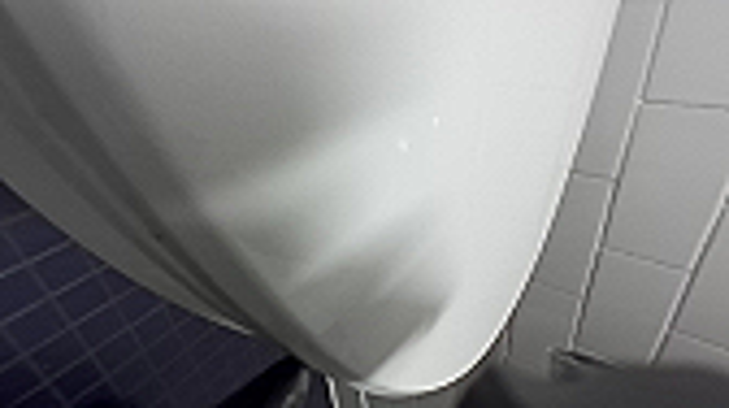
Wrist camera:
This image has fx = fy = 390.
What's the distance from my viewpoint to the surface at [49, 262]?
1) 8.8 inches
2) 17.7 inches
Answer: 2)
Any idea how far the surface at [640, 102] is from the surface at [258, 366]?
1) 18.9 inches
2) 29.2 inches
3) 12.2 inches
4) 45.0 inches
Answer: 2)
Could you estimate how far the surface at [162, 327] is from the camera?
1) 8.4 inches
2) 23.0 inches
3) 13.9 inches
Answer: 2)
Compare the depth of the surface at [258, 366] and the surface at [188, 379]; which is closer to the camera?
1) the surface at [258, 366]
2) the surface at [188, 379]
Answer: 2)
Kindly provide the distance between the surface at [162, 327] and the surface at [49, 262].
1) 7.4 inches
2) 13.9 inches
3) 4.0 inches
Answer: 1)
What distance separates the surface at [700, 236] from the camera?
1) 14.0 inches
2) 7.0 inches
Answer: 1)
